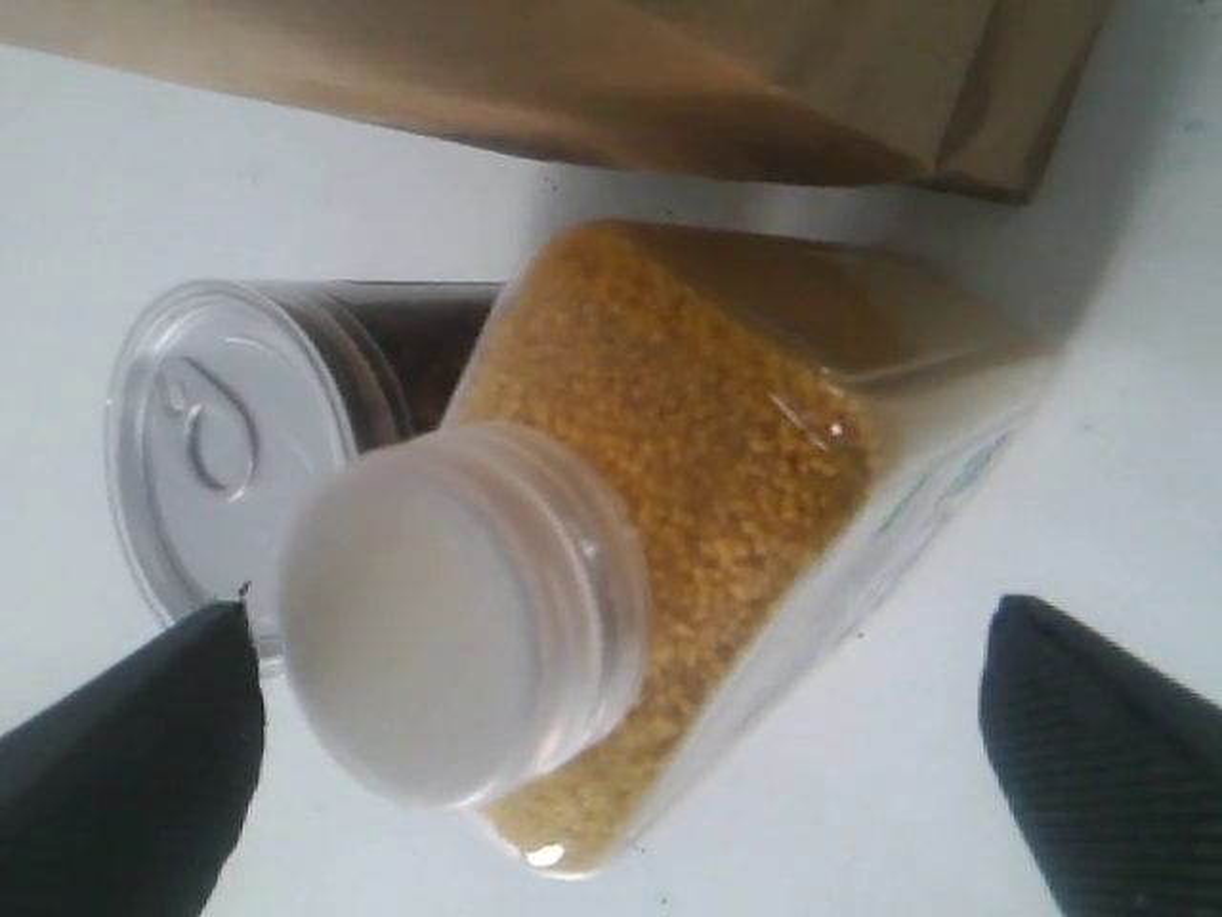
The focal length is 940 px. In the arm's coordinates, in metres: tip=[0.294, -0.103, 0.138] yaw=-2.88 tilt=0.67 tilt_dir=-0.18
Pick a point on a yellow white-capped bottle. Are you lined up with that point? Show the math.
Yellow white-capped bottle: at (669, 478)
Going straight down, the gripper lands at: (621, 667)
Error right in the image ≈ 0.010 m
Error up in the image ≈ 0.026 m
Image right, in the arm's axes = (cos(yaw), sin(yaw)) = (cos(-2.88), sin(-2.88)) = (-0.966, -0.259)
Image up, in the arm's axes = (-sin(yaw), cos(yaw)) = (0.259, -0.966)
Move = error right × image right + error up × image up = 0.010 × (-0.966, -0.259) + 0.026 × (0.259, -0.966) = (-0.003, -0.028) m
Goal = tip + move = (0.294, -0.103) + (-0.003, -0.028) = (0.291, -0.131) m
Length of the move = √((-0.003)² + (-0.028)²) = 0.028 m
Lined up (within 0.02 m)? 0.028 ≥ 0.02, so no
